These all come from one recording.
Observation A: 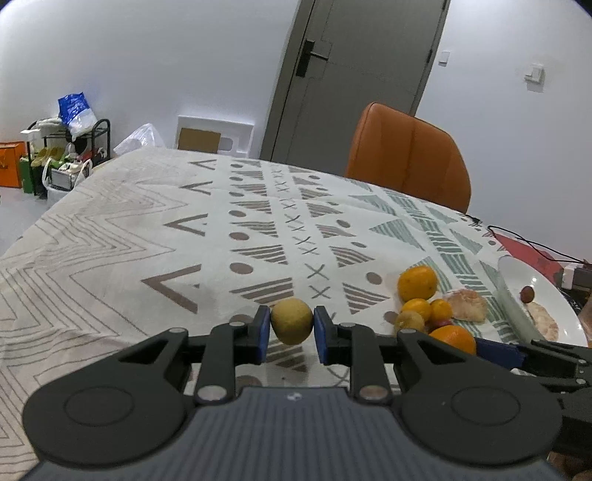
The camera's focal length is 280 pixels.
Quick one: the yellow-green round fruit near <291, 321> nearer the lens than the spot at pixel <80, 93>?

Yes.

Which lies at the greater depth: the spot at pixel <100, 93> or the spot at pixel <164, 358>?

The spot at pixel <100, 93>.

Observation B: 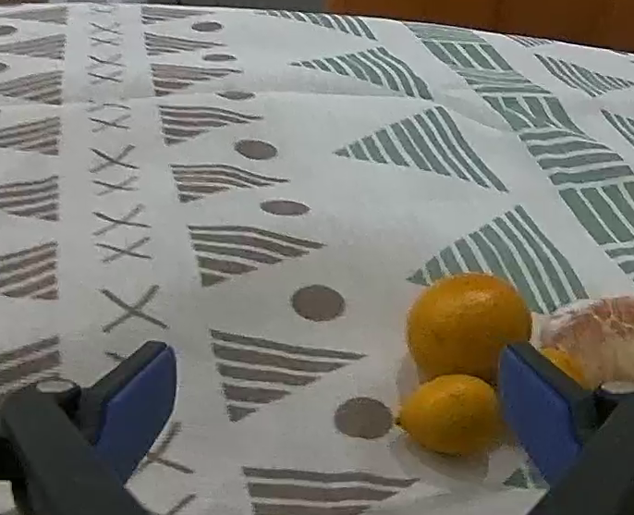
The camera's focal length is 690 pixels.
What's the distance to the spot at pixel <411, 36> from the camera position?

Approx. 43.4 centimeters.

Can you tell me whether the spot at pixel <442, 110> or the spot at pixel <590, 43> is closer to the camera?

The spot at pixel <442, 110>.

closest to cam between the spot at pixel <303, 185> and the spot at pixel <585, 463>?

The spot at pixel <585, 463>.

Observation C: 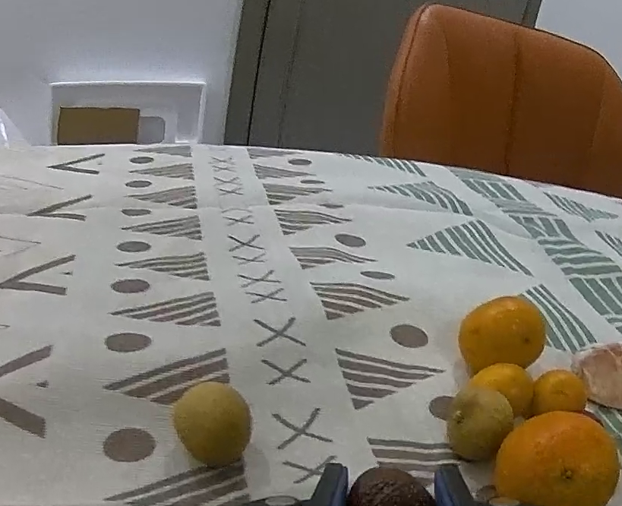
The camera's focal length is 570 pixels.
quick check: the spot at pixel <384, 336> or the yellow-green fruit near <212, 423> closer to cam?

The yellow-green fruit near <212, 423>.

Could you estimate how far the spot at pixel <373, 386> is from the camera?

Approx. 22.3 centimeters.

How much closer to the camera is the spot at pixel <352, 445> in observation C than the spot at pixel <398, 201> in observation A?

26.1 centimeters.

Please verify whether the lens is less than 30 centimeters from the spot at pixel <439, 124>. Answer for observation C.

No.

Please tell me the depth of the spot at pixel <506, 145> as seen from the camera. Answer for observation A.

Approx. 84.0 centimeters.

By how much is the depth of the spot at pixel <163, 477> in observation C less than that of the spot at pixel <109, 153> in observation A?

121.1 centimeters.

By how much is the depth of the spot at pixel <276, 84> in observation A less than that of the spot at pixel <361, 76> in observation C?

27.4 centimeters.

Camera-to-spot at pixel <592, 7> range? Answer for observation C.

Approx. 132.6 centimeters.

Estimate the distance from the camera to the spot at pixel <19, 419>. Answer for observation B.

Approx. 8.7 centimeters.

